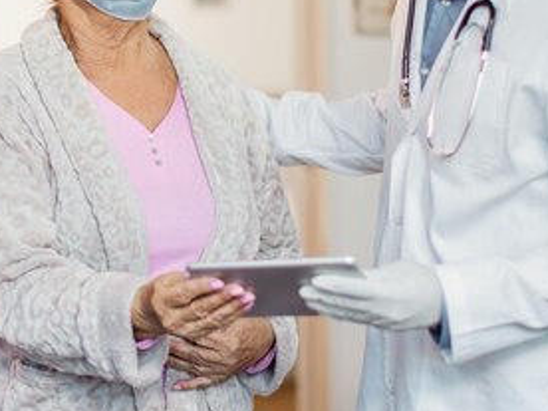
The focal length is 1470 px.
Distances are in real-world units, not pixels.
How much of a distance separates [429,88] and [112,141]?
40cm

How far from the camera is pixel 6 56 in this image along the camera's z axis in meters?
1.85

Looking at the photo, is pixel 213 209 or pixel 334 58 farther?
pixel 334 58

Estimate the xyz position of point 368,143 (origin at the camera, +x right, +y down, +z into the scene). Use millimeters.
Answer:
(140, -92, 2197)

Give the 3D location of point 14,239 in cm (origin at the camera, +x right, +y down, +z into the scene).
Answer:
(-31, 4, 173)

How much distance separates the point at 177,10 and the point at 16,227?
458 centimetres

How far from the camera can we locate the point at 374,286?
1603 millimetres

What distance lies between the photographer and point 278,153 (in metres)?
2.19

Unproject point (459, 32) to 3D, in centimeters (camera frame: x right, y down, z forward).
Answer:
(23, -21, 180)

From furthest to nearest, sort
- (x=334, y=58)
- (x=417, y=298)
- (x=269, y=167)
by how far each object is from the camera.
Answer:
1. (x=334, y=58)
2. (x=269, y=167)
3. (x=417, y=298)

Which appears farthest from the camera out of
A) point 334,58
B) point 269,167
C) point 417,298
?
point 334,58

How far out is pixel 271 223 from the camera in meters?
1.97

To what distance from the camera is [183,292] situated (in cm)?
162

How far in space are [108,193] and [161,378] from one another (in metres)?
0.24

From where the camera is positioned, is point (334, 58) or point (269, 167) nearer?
point (269, 167)

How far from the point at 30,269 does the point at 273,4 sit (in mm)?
4643

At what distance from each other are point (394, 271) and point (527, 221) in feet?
0.64

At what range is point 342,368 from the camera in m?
3.72

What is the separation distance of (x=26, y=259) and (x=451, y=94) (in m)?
0.55

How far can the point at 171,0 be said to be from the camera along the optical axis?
6240 millimetres

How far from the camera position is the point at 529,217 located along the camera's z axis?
5.74 feet

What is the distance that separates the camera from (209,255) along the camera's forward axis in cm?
183

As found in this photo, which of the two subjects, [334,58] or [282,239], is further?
[334,58]
